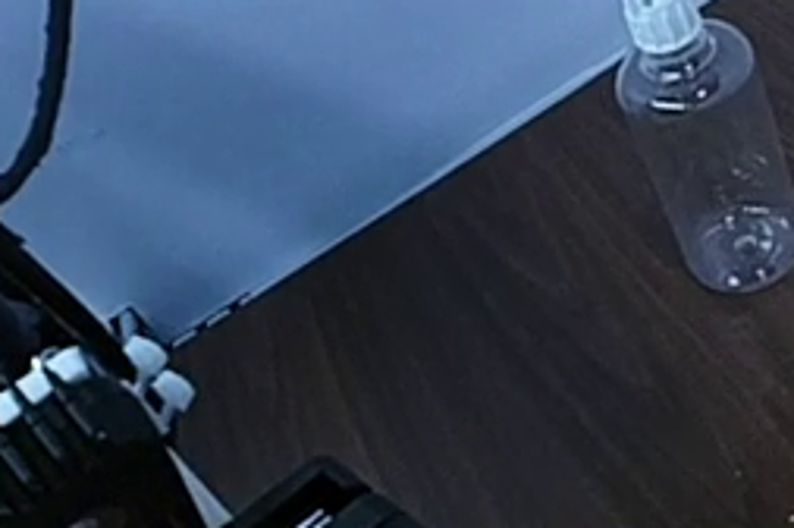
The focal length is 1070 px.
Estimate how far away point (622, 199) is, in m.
0.646
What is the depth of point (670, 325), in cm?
55.8
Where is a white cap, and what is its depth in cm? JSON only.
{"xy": [657, 14], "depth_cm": 46.4}
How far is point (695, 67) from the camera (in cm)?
47.6
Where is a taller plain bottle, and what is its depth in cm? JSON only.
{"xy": [710, 165], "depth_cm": 49.5}
